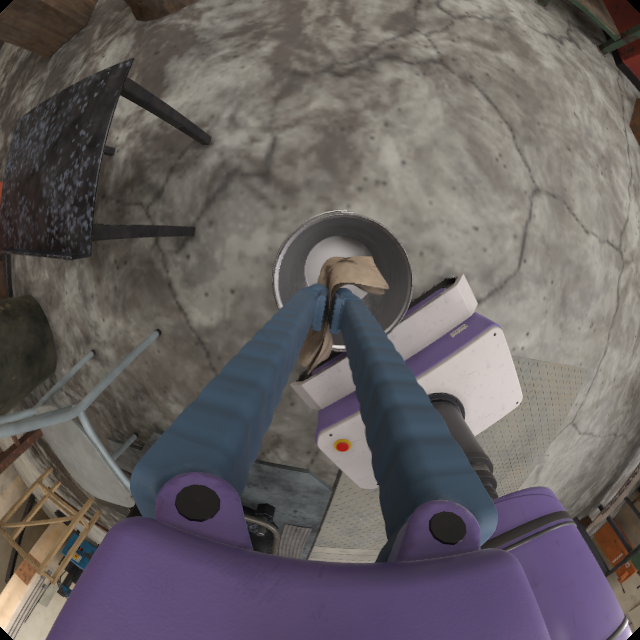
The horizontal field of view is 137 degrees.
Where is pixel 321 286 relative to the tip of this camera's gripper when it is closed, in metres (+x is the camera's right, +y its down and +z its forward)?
(-0.008, -0.022, -0.012)

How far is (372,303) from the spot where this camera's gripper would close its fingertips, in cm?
40.9

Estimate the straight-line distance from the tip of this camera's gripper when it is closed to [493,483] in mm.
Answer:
457

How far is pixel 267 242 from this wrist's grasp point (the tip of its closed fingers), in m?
0.518

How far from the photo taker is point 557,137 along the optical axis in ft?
1.815

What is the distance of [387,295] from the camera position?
623 millimetres

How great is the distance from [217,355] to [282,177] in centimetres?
60.7

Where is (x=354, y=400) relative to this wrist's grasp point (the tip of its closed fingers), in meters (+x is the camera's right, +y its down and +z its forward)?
(0.081, 0.227, 0.377)

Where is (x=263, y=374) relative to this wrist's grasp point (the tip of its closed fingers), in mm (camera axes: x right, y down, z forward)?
(-33, 36, -197)

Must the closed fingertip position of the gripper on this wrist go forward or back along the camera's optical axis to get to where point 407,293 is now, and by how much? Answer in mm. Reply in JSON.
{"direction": "forward", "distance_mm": 221}

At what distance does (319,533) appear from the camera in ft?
3.797

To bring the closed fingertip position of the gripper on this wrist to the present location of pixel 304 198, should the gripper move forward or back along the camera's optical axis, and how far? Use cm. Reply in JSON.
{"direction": "forward", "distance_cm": 40.3}

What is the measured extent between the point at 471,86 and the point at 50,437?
72.34 inches

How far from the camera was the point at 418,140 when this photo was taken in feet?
2.075

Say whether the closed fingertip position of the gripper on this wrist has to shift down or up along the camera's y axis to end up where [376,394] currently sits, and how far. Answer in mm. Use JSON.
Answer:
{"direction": "down", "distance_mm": 47}

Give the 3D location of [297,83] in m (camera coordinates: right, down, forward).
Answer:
(-0.069, -0.727, 0.593)

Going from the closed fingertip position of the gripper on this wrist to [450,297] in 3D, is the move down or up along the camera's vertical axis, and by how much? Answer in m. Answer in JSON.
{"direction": "up", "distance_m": 0.044}

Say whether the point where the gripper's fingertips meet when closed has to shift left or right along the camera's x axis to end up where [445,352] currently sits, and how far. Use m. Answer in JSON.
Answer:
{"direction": "right", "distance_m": 0.294}

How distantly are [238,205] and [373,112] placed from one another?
0.497m

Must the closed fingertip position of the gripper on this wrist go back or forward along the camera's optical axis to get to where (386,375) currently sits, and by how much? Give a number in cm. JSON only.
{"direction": "back", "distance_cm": 18.1}
